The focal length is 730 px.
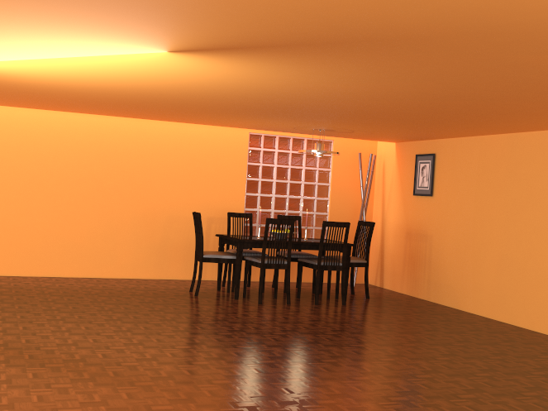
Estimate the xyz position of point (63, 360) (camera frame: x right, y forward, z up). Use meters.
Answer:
(-1.20, 4.14, -0.88)

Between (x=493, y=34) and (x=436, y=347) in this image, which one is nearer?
(x=493, y=34)

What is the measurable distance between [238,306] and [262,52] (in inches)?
135

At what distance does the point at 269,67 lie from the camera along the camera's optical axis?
4003 millimetres

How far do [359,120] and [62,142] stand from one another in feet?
10.6

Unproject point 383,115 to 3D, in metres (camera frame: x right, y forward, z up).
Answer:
(0.88, 5.95, 0.73)

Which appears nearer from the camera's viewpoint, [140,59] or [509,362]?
[140,59]

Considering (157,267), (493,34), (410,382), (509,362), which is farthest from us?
(157,267)

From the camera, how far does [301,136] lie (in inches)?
341

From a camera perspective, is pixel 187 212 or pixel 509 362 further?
pixel 187 212

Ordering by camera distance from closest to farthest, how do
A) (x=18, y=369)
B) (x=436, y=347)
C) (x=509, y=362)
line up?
(x=18, y=369) < (x=509, y=362) < (x=436, y=347)

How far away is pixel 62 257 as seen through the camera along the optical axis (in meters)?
7.71

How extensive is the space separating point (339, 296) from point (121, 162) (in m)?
2.74

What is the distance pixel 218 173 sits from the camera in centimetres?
830

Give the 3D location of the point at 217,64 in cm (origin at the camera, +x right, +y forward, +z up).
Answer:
(-31, 402, 77)

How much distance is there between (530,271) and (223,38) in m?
4.18

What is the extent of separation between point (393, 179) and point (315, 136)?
104cm

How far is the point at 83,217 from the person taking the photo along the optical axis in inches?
306

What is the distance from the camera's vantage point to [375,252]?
8.94m

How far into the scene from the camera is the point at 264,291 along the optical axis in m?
7.60

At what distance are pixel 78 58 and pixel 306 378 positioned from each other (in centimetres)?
220

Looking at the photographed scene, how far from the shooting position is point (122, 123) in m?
7.89

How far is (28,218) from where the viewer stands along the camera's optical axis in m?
7.57
